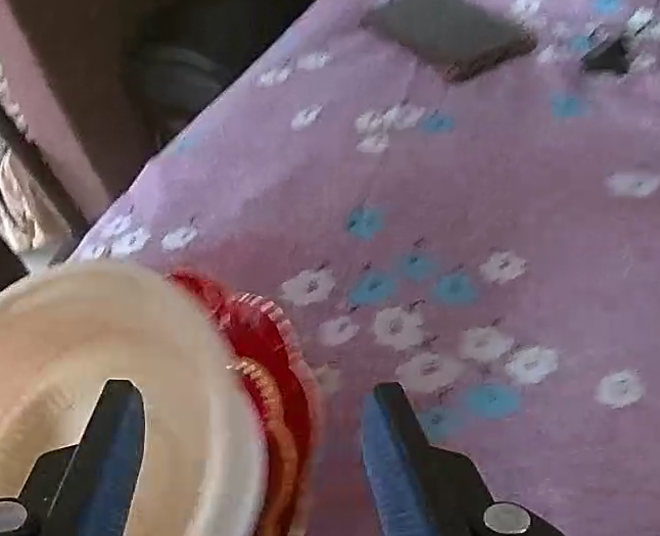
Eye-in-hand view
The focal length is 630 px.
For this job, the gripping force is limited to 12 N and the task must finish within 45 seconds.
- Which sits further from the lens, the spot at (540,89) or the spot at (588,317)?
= spot at (540,89)
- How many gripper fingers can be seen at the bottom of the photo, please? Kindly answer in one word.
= Two
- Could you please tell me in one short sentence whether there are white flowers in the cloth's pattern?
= Yes, the cloth's pattern includes white flowers.
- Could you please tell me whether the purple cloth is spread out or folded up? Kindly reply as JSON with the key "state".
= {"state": "spread out"}
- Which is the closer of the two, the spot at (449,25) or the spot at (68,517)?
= spot at (68,517)
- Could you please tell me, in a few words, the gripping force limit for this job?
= 12 N
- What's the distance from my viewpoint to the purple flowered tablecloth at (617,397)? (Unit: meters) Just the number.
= 0.233
